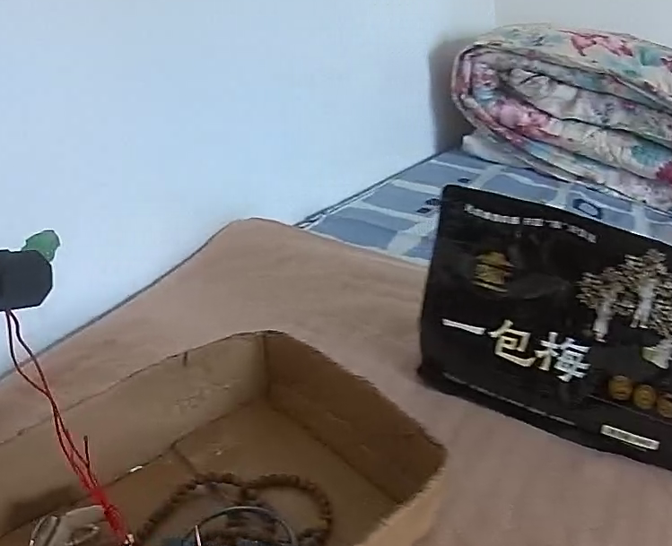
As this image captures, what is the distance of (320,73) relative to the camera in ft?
2.517

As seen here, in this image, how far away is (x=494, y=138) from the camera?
1.098 m

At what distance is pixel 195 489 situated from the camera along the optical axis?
12.09 inches

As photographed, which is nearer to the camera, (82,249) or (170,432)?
(170,432)

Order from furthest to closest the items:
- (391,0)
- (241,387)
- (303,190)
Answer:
1. (391,0)
2. (303,190)
3. (241,387)

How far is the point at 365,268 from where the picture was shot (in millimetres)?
589

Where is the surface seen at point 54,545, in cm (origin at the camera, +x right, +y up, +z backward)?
(-14.7, -14.2, -23.8)

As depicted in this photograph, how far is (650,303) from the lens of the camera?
1.128ft

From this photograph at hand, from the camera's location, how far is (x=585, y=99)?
0.978 meters

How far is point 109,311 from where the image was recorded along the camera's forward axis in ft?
1.733

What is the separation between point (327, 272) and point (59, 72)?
329 mm

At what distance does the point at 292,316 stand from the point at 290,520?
9.35 inches

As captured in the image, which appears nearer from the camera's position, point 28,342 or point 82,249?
point 28,342

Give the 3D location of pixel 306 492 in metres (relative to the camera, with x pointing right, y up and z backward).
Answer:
(-0.015, -0.129, -0.310)

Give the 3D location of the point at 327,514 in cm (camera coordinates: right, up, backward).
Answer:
(-0.2, -13.5, -29.3)

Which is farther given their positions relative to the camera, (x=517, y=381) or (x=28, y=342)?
(x=28, y=342)

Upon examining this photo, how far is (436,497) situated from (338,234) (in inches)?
19.26

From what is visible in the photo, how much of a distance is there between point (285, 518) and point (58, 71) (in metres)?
0.408

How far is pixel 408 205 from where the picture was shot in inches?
33.53

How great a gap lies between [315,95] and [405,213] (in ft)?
0.693

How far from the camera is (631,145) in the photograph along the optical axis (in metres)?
0.964

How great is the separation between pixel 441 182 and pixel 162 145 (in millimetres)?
566

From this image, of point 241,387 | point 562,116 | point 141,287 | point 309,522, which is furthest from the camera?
point 562,116
